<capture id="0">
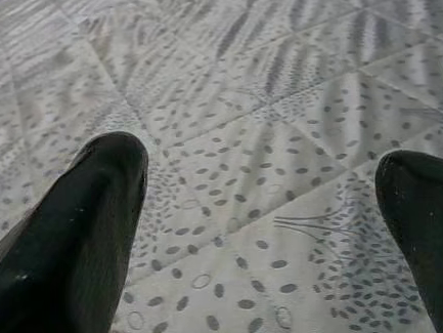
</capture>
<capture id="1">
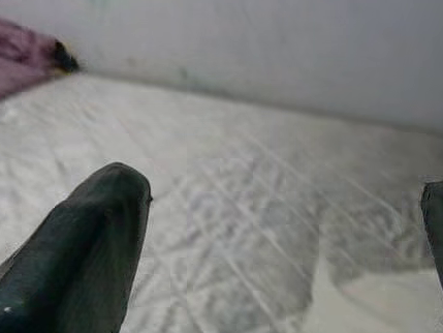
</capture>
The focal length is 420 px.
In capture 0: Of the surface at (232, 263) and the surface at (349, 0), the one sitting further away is the surface at (349, 0).
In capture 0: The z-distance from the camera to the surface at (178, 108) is 37.6 cm.
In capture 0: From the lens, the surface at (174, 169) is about 31.6 cm away.
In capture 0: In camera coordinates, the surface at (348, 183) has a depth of 27.5 cm.
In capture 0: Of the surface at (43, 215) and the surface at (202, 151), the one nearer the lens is the surface at (43, 215).
